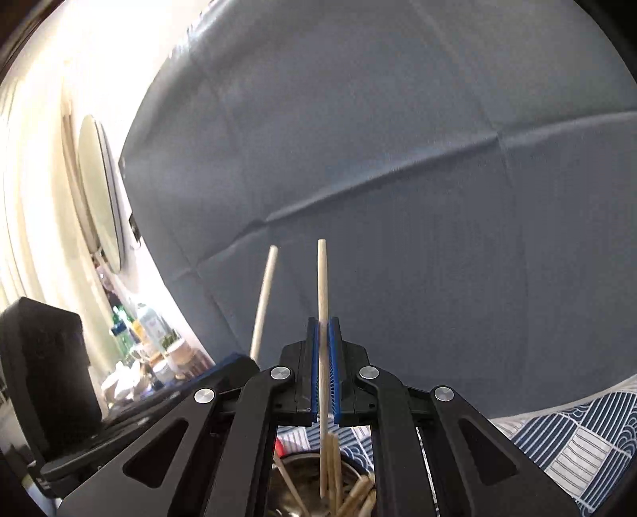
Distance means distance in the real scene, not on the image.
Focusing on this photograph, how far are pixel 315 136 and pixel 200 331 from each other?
1.466 feet

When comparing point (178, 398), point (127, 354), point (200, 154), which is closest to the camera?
point (178, 398)

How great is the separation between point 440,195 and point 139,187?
48.8 centimetres

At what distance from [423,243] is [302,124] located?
132 mm

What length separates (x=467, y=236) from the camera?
0.491 ft

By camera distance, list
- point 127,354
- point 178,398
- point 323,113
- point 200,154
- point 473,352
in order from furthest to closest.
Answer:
point 127,354 > point 200,154 > point 473,352 > point 323,113 > point 178,398

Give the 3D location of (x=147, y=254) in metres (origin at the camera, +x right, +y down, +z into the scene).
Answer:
(-0.385, -0.023, 0.459)

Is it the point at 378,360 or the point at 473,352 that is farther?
the point at 378,360

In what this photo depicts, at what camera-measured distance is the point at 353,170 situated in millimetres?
171

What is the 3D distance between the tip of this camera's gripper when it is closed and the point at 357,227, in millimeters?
95

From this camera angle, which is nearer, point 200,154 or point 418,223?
point 418,223

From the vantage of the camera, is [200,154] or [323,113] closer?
[323,113]

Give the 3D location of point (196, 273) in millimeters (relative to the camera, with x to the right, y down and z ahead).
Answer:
(-191, 14, 354)

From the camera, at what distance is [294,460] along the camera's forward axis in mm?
146

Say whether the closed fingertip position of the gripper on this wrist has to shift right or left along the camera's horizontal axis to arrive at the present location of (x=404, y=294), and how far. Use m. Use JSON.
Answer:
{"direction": "right", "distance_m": 0.071}

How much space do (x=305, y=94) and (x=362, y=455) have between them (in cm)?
41.8

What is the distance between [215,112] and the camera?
0.682ft

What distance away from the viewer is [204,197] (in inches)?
10.52

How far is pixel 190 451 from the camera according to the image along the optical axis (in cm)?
4.2

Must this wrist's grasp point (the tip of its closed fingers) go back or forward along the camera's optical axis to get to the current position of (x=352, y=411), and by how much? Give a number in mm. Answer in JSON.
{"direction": "back", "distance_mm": 64}

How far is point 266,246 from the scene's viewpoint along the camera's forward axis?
0.808ft

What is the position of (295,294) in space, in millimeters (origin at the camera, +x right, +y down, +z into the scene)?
(-24, 31, 257)

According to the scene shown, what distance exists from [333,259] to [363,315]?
0.203ft

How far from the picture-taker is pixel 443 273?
0.17m

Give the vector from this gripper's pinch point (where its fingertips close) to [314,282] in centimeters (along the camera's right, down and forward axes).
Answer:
(-0.4, -2.0, 10.7)

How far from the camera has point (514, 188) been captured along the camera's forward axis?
0.12m

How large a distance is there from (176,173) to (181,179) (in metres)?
0.02
